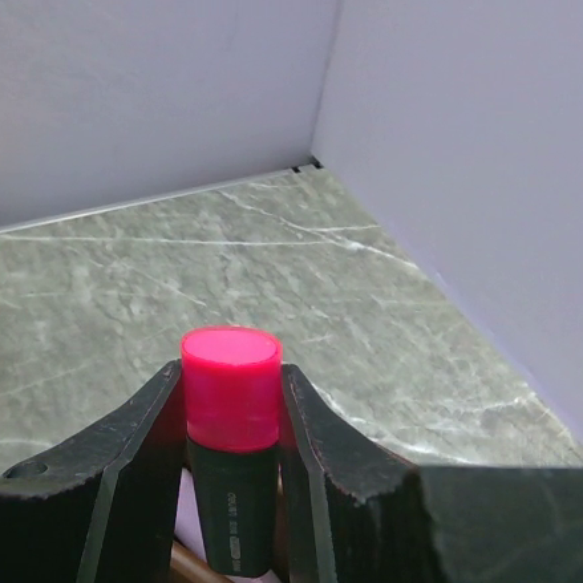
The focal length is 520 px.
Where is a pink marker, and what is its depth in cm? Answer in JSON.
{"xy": [230, 361], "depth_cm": 12.4}
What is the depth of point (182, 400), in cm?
12.2
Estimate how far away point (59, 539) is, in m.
0.05
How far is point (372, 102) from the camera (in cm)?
53.2
